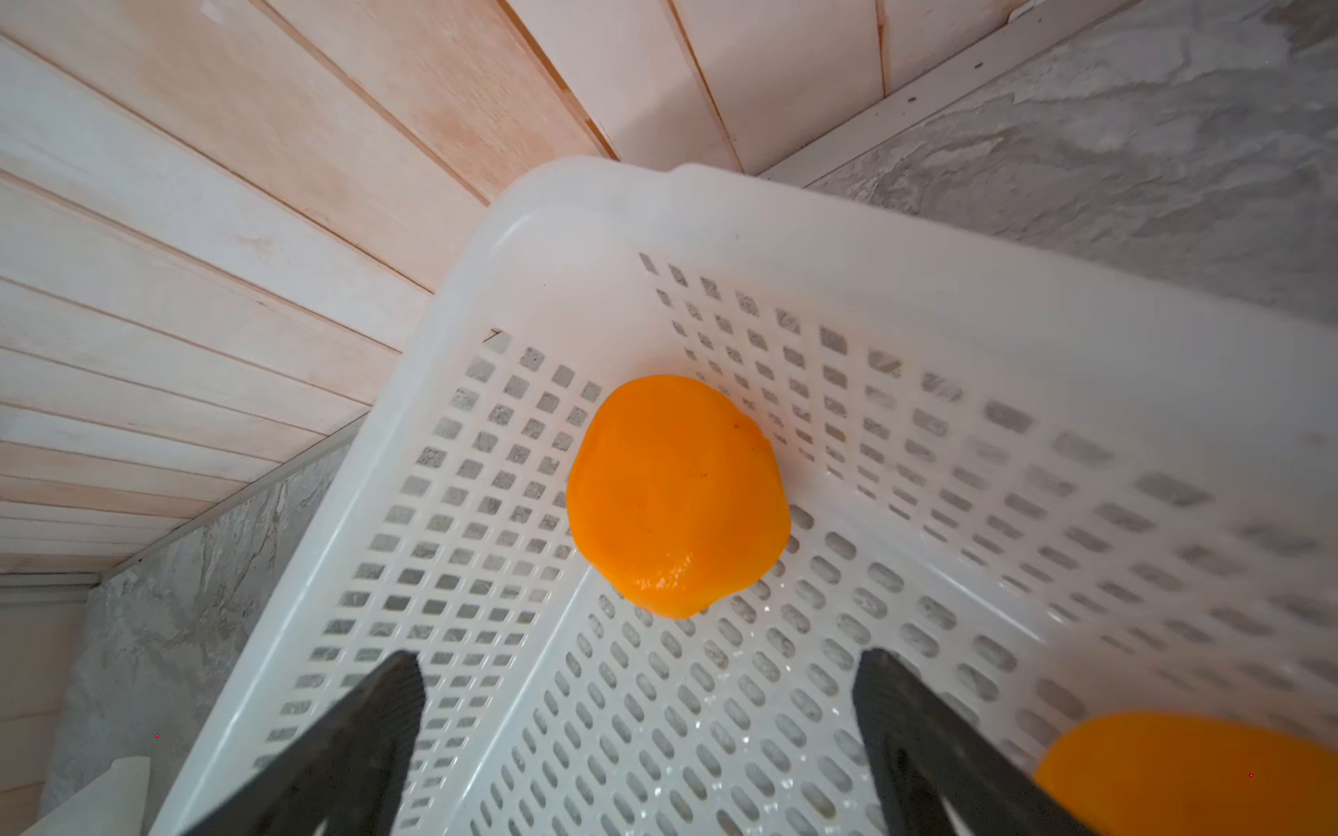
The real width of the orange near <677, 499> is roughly 7.2 centimeters.
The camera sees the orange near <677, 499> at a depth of 13.7 centimeters.
